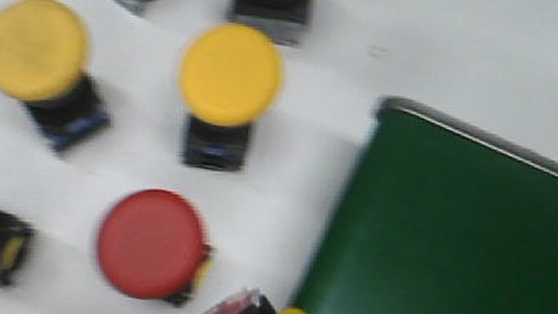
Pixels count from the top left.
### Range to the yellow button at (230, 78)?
245 millimeters.

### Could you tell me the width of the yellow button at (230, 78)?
36 millimeters.

